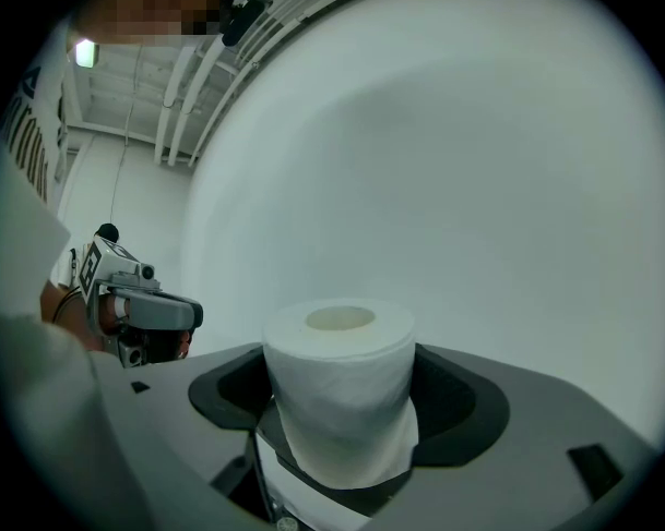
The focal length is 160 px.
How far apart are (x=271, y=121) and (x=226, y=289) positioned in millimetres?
516

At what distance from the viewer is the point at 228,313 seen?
0.424 meters

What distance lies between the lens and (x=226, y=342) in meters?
0.435

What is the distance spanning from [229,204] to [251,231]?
0.729ft

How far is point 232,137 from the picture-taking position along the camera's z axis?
610 mm

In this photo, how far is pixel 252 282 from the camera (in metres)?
0.339

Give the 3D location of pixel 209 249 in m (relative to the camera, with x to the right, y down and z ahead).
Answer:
(-0.506, -0.066, 0.589)

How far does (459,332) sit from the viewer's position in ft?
0.434

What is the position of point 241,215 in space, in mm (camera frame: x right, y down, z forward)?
(-243, -133, 402)

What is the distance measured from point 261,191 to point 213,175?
0.668 m

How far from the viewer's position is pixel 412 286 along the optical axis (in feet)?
0.536

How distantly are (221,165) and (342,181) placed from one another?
0.775m

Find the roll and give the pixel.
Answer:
[340, 394]

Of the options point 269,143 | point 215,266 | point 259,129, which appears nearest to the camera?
point 269,143

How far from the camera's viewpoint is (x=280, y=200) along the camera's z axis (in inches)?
11.88

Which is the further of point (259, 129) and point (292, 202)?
point (259, 129)

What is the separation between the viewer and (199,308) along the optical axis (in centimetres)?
13.7

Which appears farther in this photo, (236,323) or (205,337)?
(205,337)
